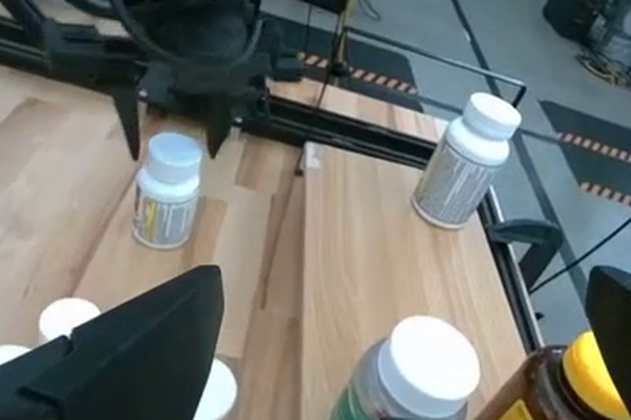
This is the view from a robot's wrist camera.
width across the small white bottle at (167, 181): 4.8 cm
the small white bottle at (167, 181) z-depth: 44.7 cm
